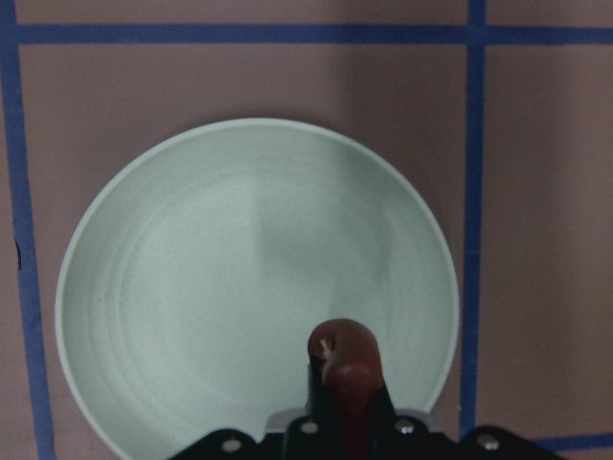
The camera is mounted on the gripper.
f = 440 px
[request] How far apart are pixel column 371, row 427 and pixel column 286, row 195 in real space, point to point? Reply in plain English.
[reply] approx 13.5 cm
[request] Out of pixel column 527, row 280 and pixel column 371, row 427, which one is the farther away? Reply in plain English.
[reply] Pixel column 527, row 280, I'd say.
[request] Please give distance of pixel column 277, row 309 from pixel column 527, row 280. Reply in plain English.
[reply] approx 14.4 cm
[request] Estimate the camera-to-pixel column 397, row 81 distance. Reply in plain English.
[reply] Approximately 23.7 cm.
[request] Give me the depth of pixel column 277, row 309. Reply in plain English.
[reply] It's about 24.3 cm away.
